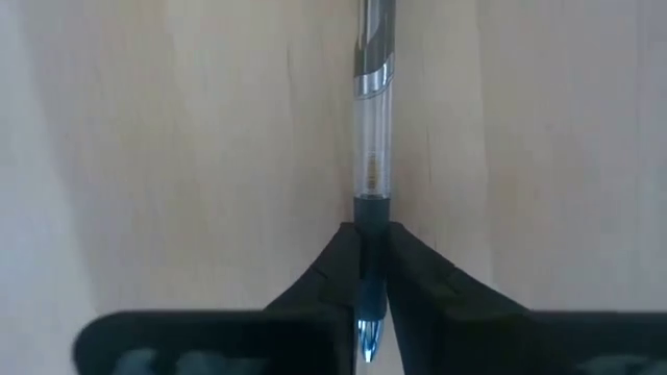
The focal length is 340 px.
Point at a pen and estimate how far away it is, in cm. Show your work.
Pixel: (373, 52)
Endpoints: (354, 180), (390, 181)
Span in pixels = sqrt((390 - 354)^2 + (181 - 180)^2) = 36 px
Real span: about 1.0 cm
Distance from the camera = focal length * real span / span in pixels = 340 * 1.0 / 36 = 9.4 cm
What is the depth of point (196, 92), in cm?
10.3
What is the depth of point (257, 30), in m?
0.10
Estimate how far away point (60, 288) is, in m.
0.11
